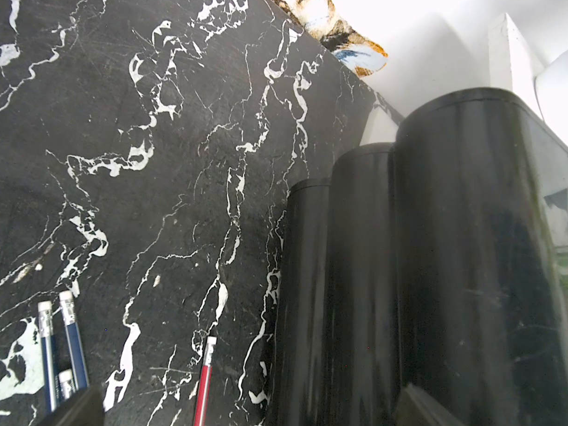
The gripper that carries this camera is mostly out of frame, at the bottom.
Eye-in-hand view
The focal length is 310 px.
* **the blue pencil located at column 67, row 303 distance from lens:** 20 centimetres
* **required lateral move for the blue pencil located at column 67, row 303:** left
